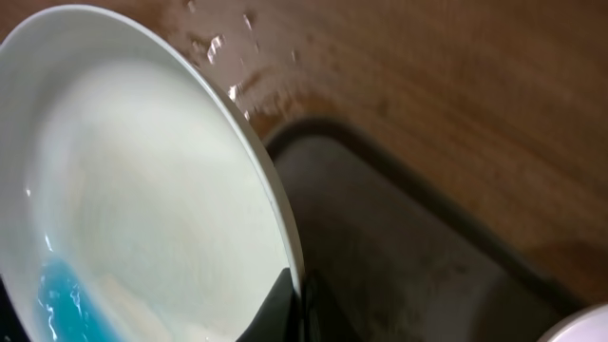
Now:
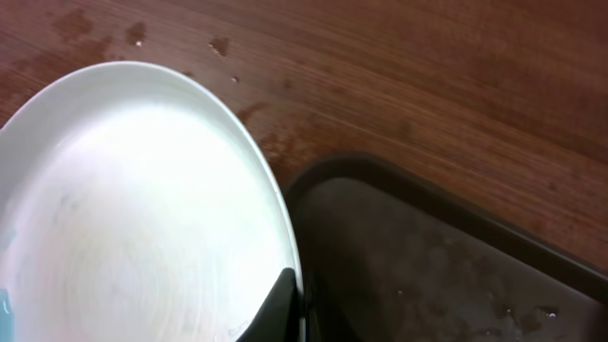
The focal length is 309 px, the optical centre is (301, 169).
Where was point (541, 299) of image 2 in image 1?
[459, 259]
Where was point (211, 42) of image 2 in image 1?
[245, 12]
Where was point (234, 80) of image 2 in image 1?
[255, 45]
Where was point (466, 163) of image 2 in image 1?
[428, 144]
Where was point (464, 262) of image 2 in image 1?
[403, 219]
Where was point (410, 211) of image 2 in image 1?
[370, 172]
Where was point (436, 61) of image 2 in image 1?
[425, 55]
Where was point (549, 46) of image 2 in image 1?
[531, 56]
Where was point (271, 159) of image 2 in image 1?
[271, 112]
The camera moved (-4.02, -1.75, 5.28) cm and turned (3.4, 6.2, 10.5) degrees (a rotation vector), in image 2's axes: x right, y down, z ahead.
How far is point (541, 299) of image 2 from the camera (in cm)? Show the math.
Same point in image 1: (459, 259)
Lens distortion: small
With the camera's turn undone = (459, 259) rotated by (-3.4, -6.2, -10.5) degrees = (436, 248)
Parallax in x = 436 − 541 = -105 px
Pixels from centre = 436 − 301 = 135 px
Depth = (focal length × move right − pixels from centre × move ahead) / parallax = (309 × (-4.02) − 135 × 5.28) / (-105) = (-1242.18 − 712.8) / (-105) = -1954.98 / (-105) = 18.6 cm
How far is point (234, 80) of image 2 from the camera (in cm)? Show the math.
Same point in image 1: (255, 45)
Lens distortion: small
With the camera's turn undone = (255, 45) rotated by (-3.4, -6.2, -10.5) degrees = (201, 76)
Parallax in x = 201 − 234 = -33 px
Pixels from centre = 201 − 301 = -100 px
Depth = (focal length × move right − pixels from centre × move ahead) / parallax = (309 × (-4.02) − (-100) × 5.28) / (-33) = (-1242.18 − (-528)) / (-33) = -714.18 / (-33) = 21.6 cm
